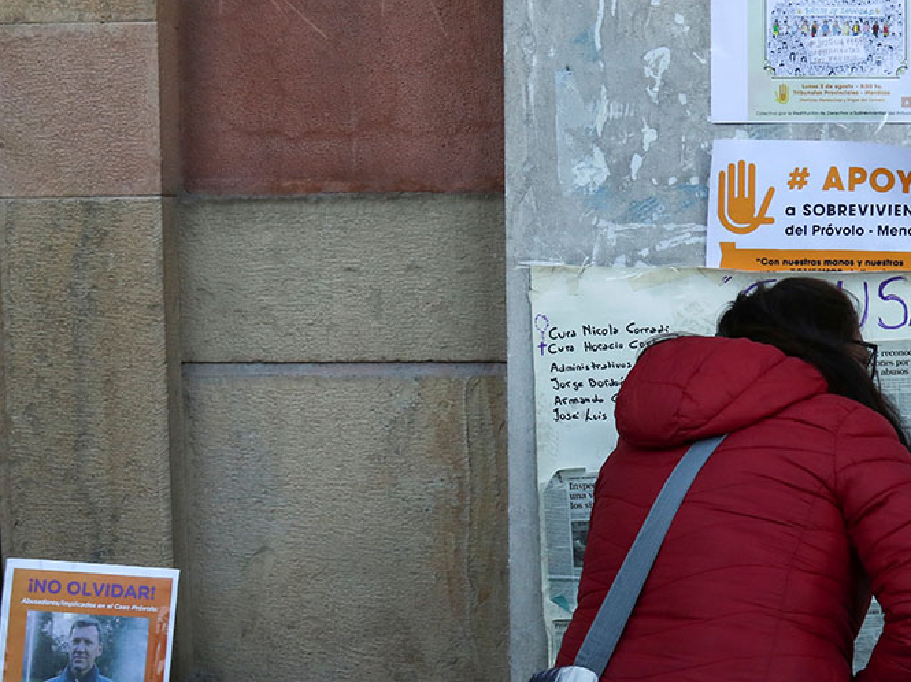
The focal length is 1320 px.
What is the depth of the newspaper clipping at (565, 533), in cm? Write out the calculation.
Endpoints: (574, 468), (553, 604)
True span ≈ 34.7 cm
Span in the image = sqrt((574 - 553)^2 + (604 - 468)^2) = 138 px
Distance = focal length * true span / span in the image = 1320 * 34.7 / 138 = 331.9 cm
